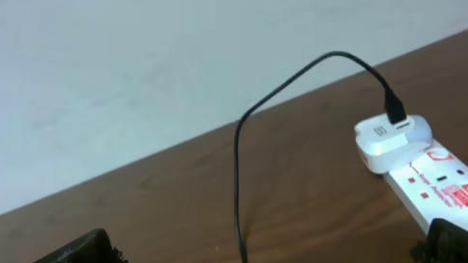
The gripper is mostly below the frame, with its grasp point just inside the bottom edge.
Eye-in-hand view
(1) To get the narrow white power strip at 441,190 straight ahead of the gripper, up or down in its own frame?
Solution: Shift down.
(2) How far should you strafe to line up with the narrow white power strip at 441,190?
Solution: Close to 15.5 cm to the right.
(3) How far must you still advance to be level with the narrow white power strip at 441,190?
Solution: About 15.5 cm, forward only.
